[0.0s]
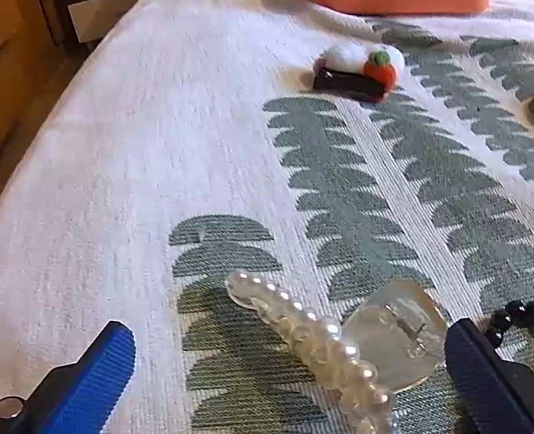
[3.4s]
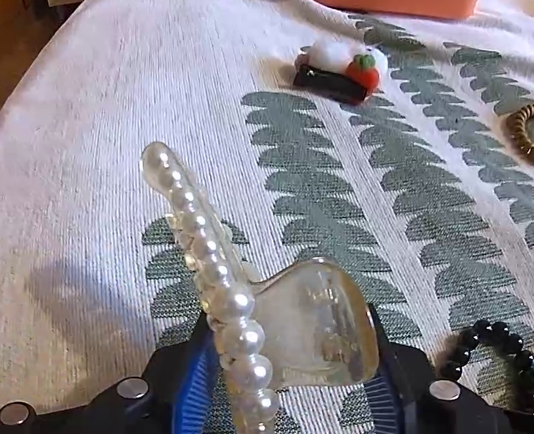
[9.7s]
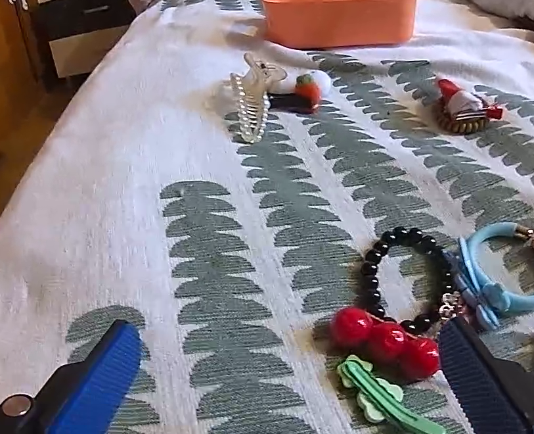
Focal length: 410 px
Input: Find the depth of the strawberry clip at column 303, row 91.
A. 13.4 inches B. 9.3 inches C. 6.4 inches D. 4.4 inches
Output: A.
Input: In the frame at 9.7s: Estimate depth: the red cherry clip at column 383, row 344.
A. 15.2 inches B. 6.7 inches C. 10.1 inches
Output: B.
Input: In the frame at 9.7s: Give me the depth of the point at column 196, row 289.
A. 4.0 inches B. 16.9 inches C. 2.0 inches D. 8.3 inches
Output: D.
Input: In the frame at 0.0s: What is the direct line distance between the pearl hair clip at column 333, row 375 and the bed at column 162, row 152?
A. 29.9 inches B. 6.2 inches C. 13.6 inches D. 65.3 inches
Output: B.
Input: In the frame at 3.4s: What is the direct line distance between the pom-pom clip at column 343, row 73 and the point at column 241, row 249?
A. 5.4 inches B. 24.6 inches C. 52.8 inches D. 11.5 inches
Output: A.
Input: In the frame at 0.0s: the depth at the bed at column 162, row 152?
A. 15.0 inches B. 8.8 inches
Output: B.
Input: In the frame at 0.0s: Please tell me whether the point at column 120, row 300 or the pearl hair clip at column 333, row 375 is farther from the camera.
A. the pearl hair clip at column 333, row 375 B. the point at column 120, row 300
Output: B.
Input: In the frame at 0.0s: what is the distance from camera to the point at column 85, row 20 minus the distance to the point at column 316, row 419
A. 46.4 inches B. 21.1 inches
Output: A.
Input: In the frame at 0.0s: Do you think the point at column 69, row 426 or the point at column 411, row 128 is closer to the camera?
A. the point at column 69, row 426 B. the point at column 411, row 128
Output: A.
